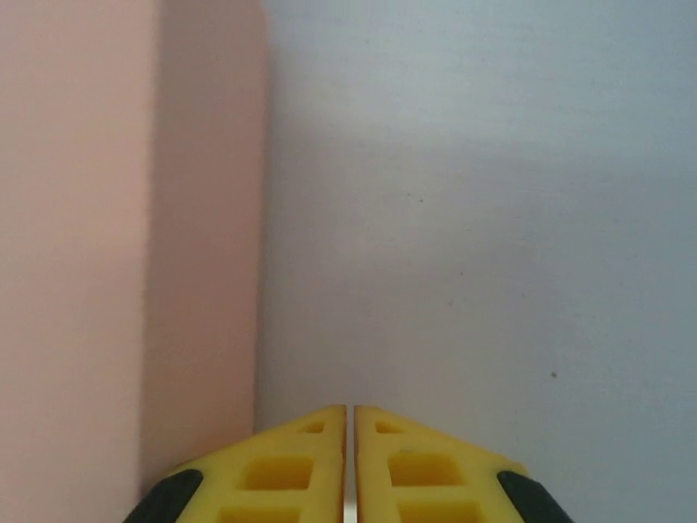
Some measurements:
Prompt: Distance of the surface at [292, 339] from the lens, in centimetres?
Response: 10.3 centimetres, roughly.

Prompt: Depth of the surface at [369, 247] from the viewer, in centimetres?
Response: Roughly 9.9 centimetres from the viewpoint.

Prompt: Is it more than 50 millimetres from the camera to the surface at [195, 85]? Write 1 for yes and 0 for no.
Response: 1

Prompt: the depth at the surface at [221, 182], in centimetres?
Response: Close to 7.8 centimetres.

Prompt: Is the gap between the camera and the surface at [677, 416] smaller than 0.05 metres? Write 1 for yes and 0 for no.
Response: 0

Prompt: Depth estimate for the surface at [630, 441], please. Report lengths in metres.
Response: Maybe 0.088 metres.

